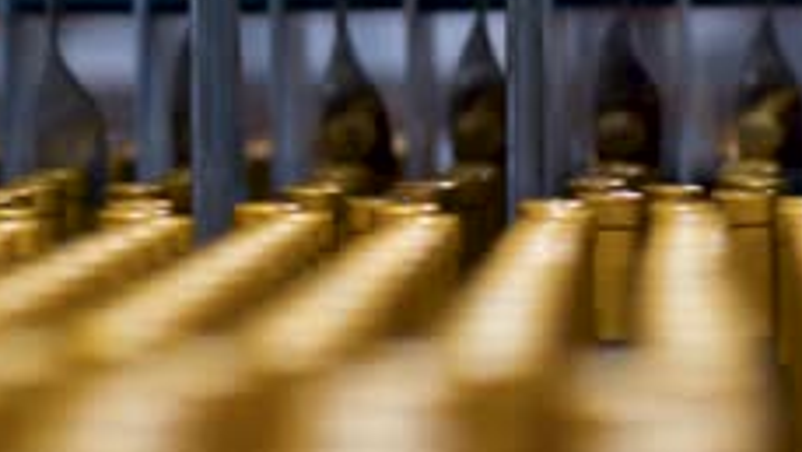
In this image, the depth of the gold foil capsule seen at (614, 261) is roughly 167 cm.
The physical length of the gold foil capsule seen at (614, 261) comes to roughly 8 cm.
